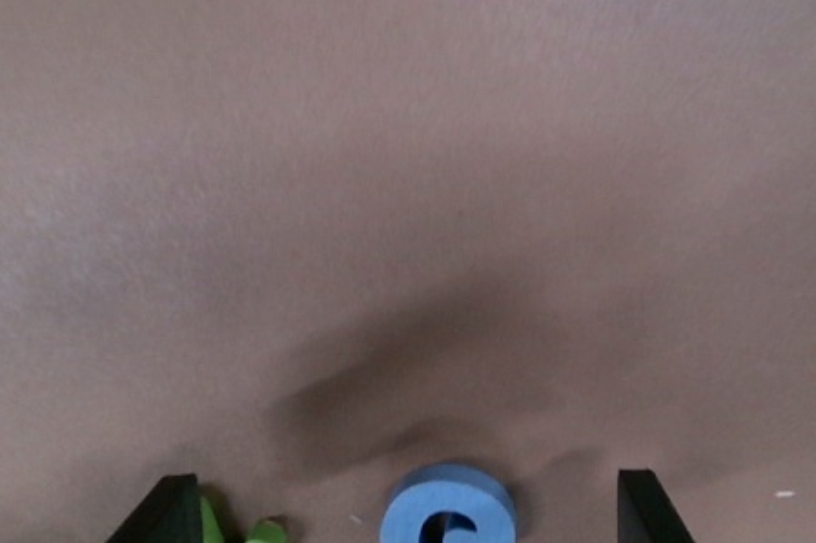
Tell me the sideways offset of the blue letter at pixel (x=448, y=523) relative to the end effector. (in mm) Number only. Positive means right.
9
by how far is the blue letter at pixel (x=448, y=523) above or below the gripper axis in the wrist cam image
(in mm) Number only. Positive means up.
-11
